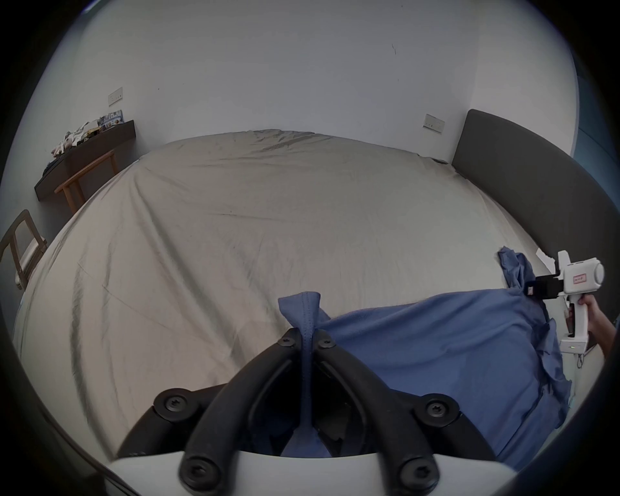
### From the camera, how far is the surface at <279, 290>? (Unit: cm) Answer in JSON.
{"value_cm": 20.0}

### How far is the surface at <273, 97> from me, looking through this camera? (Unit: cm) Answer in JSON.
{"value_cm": 76.0}

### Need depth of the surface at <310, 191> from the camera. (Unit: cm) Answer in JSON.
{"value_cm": 37.6}

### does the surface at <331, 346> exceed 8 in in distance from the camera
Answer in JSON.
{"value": false}

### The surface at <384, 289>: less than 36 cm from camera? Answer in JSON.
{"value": true}

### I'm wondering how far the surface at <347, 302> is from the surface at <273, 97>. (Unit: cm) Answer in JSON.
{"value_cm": 107.2}

